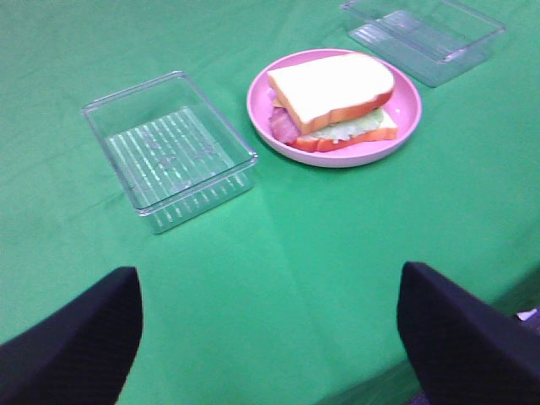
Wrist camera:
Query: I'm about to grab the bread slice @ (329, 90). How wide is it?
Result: 0.135 m
